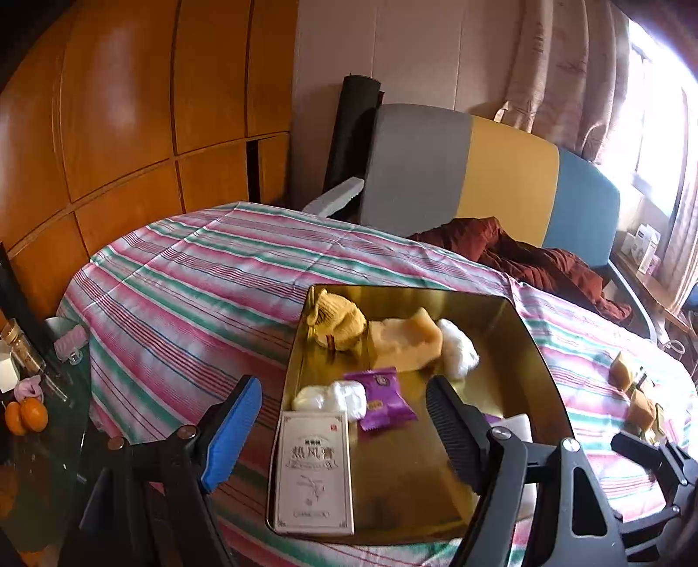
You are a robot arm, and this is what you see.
(1) From the gripper camera's point of view, where exactly is the sponge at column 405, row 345? Please answer with x, y, z in m using the axes x right, y up, z backward.
Solution: 0.065, -0.042, -0.270
(2) so where's the cracker packet relative to the camera? x, y, z please, in m, axes x right, y up, z backward.
Solution: 0.039, -0.094, -0.228
